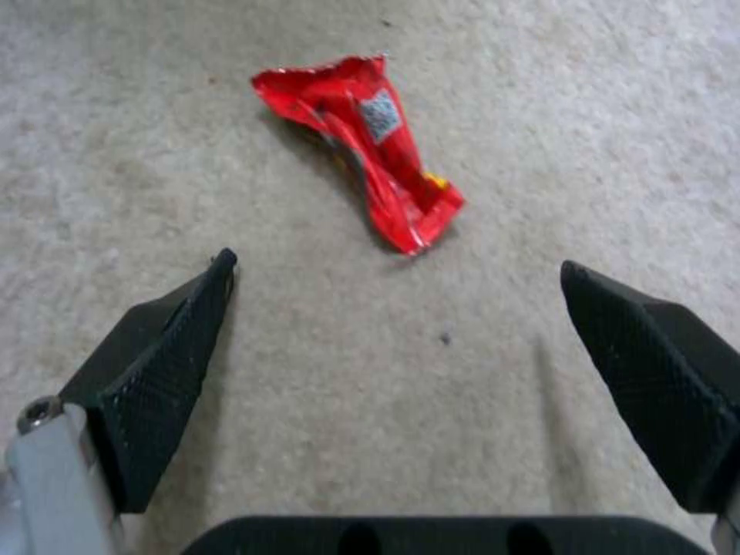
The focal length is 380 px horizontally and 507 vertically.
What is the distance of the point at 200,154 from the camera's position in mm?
140

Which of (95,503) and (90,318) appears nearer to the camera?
(95,503)

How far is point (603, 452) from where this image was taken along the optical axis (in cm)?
13.3

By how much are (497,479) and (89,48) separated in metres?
0.194

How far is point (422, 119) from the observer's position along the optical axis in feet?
0.564

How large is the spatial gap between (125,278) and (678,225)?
0.788 ft

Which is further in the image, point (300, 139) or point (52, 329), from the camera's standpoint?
point (300, 139)

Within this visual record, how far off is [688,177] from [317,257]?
202 millimetres

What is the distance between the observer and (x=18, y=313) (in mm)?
109

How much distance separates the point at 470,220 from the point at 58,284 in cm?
14.6

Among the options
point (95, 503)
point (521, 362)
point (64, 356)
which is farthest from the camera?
point (521, 362)

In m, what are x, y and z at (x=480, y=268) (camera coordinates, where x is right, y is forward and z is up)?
(0.043, 0.150, 0.002)

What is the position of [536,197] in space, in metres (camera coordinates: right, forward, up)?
(0.075, 0.170, 0.027)

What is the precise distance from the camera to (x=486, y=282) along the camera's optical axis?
14.8 cm

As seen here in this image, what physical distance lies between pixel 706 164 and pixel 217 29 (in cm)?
25.9

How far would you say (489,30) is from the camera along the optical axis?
207 mm

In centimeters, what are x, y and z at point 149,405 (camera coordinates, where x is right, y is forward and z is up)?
(-4.7, 7.8, -2.0)

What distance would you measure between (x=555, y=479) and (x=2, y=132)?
208 mm

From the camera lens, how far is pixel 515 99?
19.1cm

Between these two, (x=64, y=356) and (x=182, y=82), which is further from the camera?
(x=182, y=82)

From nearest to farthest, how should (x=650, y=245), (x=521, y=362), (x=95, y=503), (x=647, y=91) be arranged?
1. (x=95, y=503)
2. (x=521, y=362)
3. (x=650, y=245)
4. (x=647, y=91)

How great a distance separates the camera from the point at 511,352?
0.139 meters

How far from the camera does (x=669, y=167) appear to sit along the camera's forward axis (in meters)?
0.198
